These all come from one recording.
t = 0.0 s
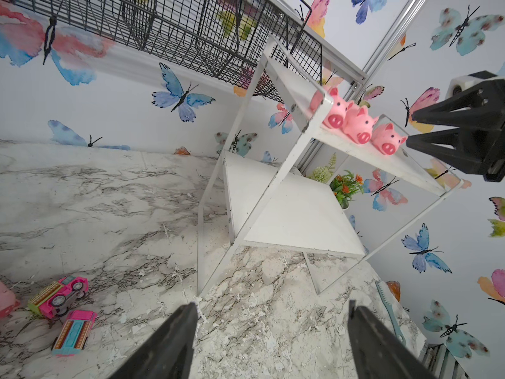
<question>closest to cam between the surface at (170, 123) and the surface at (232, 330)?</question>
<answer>the surface at (232, 330)</answer>
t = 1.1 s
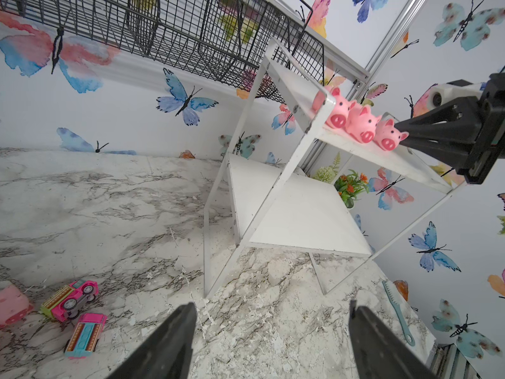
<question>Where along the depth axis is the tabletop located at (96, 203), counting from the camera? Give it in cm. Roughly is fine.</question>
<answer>roughly 42 centimeters</answer>
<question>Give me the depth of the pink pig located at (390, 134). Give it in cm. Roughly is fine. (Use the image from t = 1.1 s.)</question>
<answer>roughly 22 centimeters</answer>
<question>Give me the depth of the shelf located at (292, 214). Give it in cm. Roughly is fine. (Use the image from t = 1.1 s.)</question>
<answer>roughly 38 centimeters</answer>
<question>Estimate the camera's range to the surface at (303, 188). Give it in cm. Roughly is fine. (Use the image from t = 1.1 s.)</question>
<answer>roughly 46 centimeters</answer>
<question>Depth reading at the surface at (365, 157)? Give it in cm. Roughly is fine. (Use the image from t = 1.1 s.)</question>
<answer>roughly 22 centimeters</answer>
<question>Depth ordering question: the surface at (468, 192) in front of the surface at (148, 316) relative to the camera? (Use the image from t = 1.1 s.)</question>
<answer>no</answer>
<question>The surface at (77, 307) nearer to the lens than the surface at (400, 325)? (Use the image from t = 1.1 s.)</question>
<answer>yes</answer>
